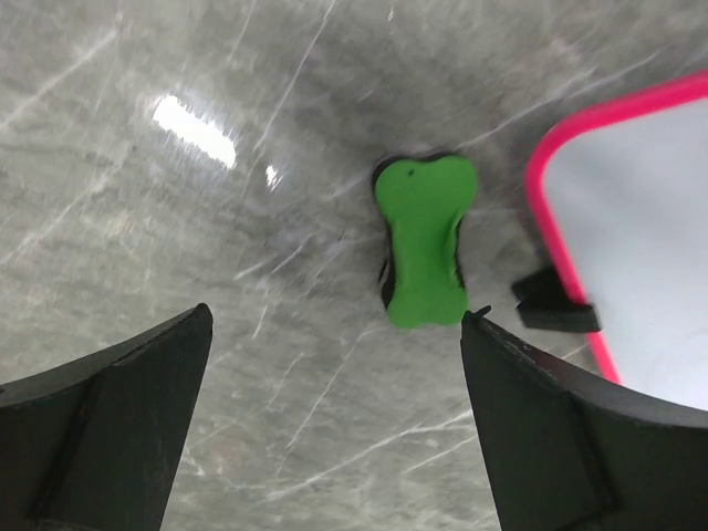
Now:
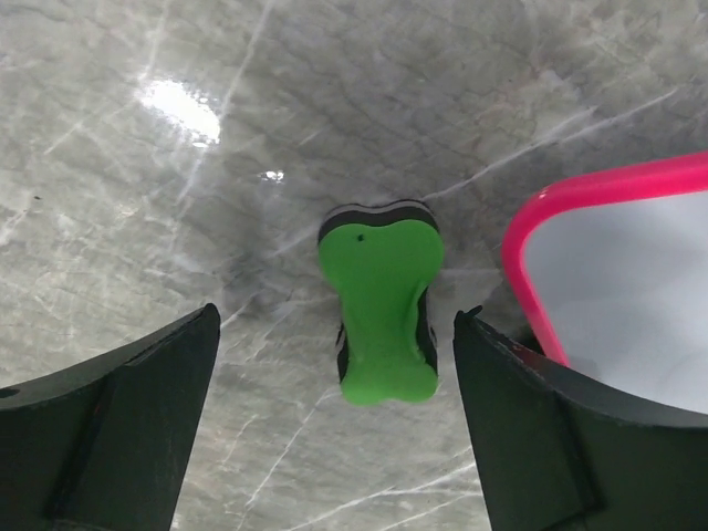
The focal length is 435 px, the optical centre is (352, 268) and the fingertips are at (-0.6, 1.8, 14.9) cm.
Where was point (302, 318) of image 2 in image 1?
[351, 256]
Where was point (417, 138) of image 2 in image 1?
[453, 95]
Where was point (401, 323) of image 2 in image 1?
[440, 250]
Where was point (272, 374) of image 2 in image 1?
[321, 311]
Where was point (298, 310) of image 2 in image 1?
[347, 249]
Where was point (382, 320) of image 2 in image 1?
[425, 246]
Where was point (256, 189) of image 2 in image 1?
[320, 139]
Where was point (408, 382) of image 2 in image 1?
[444, 305]
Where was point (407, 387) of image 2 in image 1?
[443, 311]
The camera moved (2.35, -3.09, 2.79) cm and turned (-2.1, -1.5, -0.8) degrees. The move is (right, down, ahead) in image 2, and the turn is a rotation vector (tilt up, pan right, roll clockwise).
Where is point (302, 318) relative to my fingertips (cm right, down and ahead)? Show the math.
Match in image 1: (351, 256)
Lens distortion: small
Without the rotation = (351, 256) rotated by (2.1, 1.5, 0.8) degrees = (363, 240)
Disparity in y = 240 − 318 = -78 px
Pixels from centre = 240 − 268 = -28 px
Depth = (focal length × move down − pixels from centre × move ahead) / disparity = (435 × (-3.09) − (-28) × 2.79) / (-78) = (-1344.15 − (-78.12)) / (-78) = -1266.03 / (-78) = 16.2 cm
Right of the camera = (x − centre x) × depth / focal length = (302 − 352) × 16.2 / 435 = -1.9 cm
Down from the camera = (y − centre y) × depth / focal length = (318 − 268) × 16.2 / 435 = 1.9 cm
From the fingertips = (right, down, depth) − fingertips = (-1.9, 1.9, 16.2) − (-0.6, 1.8, 14.9) = (-1.3, 0.1, 1.3) cm
Between the fingers? maybe
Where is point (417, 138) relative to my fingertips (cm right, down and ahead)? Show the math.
Match in image 1: (453, 95)
Lens distortion: small
Without the rotation = (453, 95) rotated by (2.1, 1.5, 0.8) degrees = (469, 77)
Disparity in y = 77 − 138 = -61 px
Pixels from centre = 77 − 268 = -191 px
Depth = (focal length × move down − pixels from centre × move ahead) / disparity = (435 × (-3.09) − (-191) × 2.79) / (-61) = (-1344.15 − (-532.89)) / (-61) = -811.26 / (-61) = 13.3 cm
Right of the camera = (x − centre x) × depth / focal length = (417 − 352) × 13.3 / 435 = 2.0 cm
Down from the camera = (y − centre y) × depth / focal length = (138 − 268) × 13.3 / 435 = -4.0 cm
From the fingertips = (right, down, depth) − fingertips = (2.0, -4.0, 13.3) − (-0.6, 1.8, 14.9) = (2.6, -5.8, -1.6) cm
Between the fingers? no
